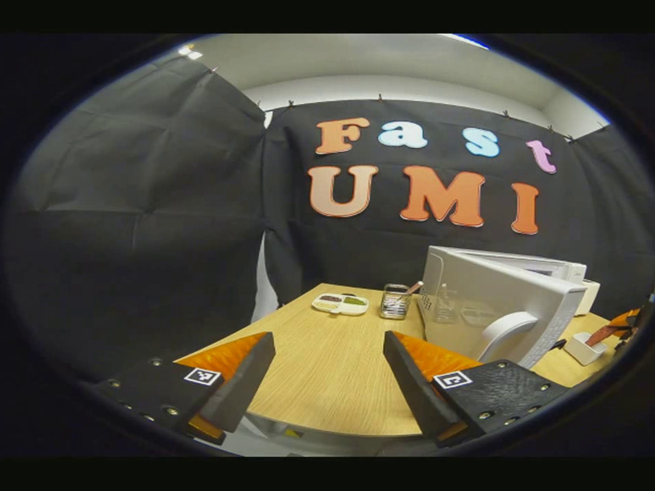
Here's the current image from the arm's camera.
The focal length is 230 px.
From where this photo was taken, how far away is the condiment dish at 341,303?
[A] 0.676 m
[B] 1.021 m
[A]
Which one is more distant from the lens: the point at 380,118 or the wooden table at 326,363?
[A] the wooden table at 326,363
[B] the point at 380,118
[B]
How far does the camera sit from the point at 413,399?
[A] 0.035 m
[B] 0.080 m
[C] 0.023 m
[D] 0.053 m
[B]
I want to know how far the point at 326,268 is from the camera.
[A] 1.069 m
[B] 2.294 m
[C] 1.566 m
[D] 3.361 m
[A]
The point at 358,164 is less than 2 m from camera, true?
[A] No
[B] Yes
[B]
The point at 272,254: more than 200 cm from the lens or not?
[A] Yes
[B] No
[B]
